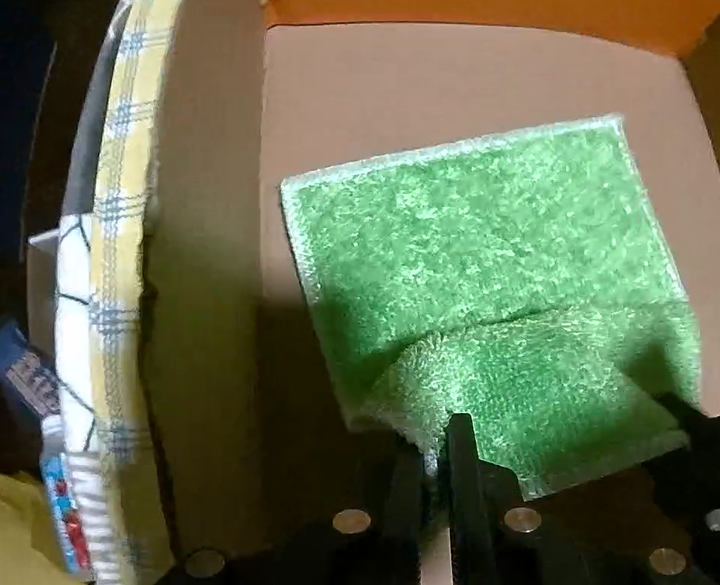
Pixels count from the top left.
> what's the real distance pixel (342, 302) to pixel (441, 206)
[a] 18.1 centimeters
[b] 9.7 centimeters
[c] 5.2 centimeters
[c]
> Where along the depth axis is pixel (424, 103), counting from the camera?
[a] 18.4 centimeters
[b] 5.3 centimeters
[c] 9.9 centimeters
[a]
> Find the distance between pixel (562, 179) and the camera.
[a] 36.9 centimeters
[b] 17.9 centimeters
[b]
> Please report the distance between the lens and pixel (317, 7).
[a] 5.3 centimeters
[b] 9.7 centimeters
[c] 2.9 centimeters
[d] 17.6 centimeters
[d]
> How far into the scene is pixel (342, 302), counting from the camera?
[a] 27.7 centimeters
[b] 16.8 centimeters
[b]
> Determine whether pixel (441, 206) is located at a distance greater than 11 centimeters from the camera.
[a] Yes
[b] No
[a]
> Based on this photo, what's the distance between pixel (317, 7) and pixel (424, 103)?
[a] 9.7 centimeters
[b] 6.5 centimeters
[b]
